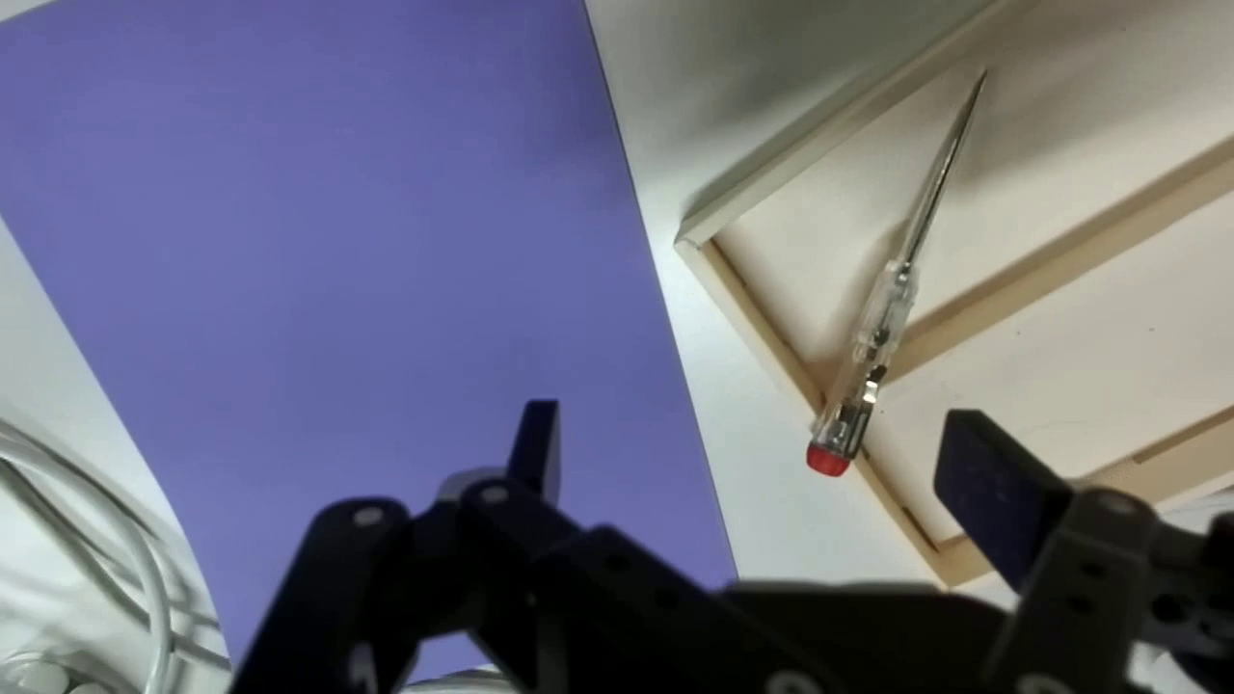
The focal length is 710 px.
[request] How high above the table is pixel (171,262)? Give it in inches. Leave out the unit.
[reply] 0.0
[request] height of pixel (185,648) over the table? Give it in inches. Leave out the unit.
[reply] 0.6
